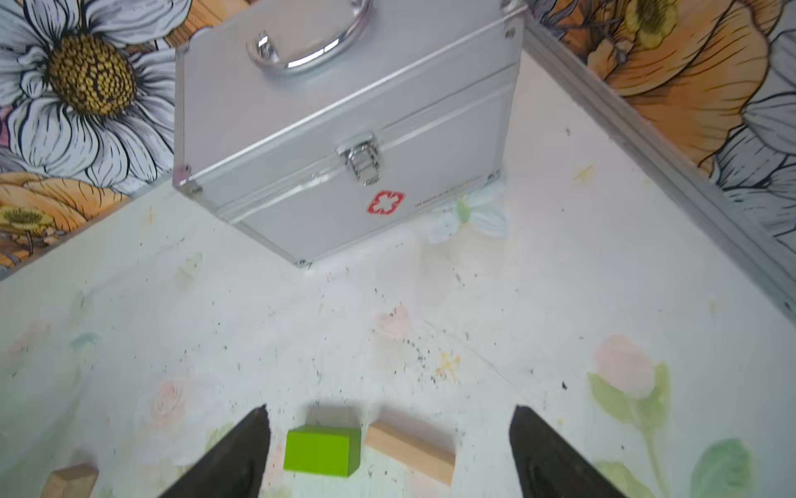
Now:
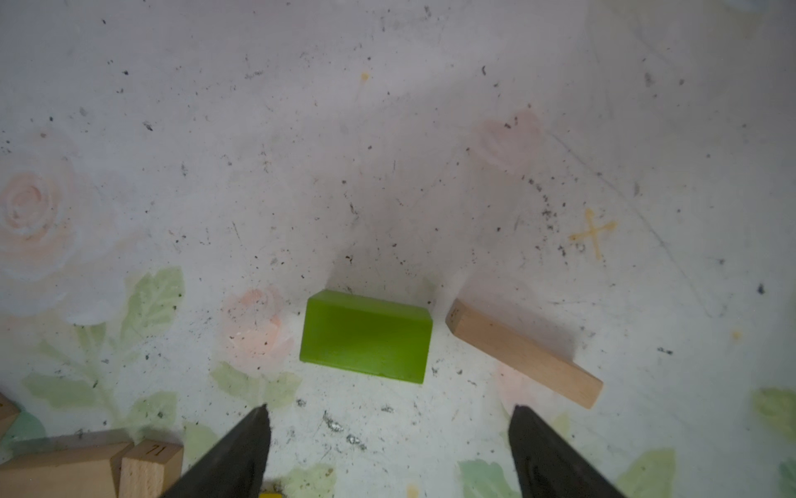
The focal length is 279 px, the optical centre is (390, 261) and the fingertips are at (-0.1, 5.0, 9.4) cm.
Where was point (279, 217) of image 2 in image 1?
[282, 384]
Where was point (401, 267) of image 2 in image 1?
[345, 404]
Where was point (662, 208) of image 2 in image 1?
[485, 344]
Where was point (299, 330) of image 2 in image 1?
[284, 451]
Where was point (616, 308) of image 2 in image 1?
[474, 413]
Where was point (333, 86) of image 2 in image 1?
[307, 312]
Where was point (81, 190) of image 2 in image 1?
[192, 385]
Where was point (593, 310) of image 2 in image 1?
[460, 416]
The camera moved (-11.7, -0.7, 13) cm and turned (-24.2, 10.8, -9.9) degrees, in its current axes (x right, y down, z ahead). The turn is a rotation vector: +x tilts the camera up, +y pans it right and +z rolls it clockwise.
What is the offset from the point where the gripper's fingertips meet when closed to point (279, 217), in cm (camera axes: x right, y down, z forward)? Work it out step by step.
Match in image 1: (282, 384)
Lens distortion: small
Without the rotation = (282, 384) rotated by (24.2, -10.8, 9.9) degrees = (217, 240)
Disparity in x = 217 - 279 = -62 px
Pixels from centre = 217 - 390 = -173 px
Depth = (focal length * move right - pixels from centre * move ahead) / disparity = (279 * (-11.7) - (-173) * 13) / (-62) = (-3264.3 - (-2249)) / (-62) = -1015.3 / (-62) = 16.4 cm
Right of the camera: about -6.5 cm
Down from the camera: about -2.4 cm
From the fingertips = (right, down, depth) - fingertips = (-6.5, -2.4, 16.4) - (-0.1, 5.0, 9.4) = (-6.4, -7.4, 7.0) cm
Between the fingers? no
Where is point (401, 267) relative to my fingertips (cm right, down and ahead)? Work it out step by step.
Match in image 1: (345, 404)
Lens distortion: small
Without the rotation = (345, 404) rotated by (24.2, -10.8, 9.9) degrees = (283, 266)
Disparity in x = 283 - 401 = -118 px
Pixels from centre = 283 - 390 = -107 px
Depth = (focal length * move right - pixels from centre * move ahead) / disparity = (279 * (-11.7) - (-107) * 13) / (-118) = (-3264.3 - (-1391)) / (-118) = -1873.3 / (-118) = 15.9 cm
Right of the camera = (x - centre x) * depth / focal length = (401 - 390) * 15.9 / 279 = 0.6 cm
Down from the camera = (y - centre y) * depth / focal length = (267 - 261) * 15.9 / 279 = 0.3 cm
From the fingertips = (right, down, depth) - fingertips = (0.6, 0.3, 15.9) - (-0.1, 5.0, 9.4) = (0.7, -4.7, 6.5) cm
Between the fingers? no
